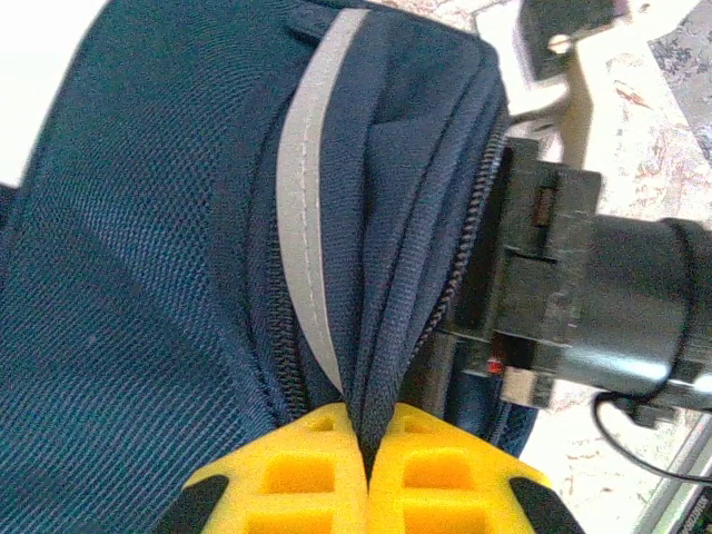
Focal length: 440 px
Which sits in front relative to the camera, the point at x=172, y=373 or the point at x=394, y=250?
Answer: point at x=394, y=250
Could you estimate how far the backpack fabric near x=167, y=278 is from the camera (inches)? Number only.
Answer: 5.1
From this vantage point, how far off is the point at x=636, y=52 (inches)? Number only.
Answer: 15.5
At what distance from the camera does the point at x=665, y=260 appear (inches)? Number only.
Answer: 4.2
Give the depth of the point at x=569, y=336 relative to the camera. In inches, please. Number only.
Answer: 4.0
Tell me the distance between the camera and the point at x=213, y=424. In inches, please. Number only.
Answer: 4.7
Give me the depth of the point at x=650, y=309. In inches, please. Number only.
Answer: 4.1
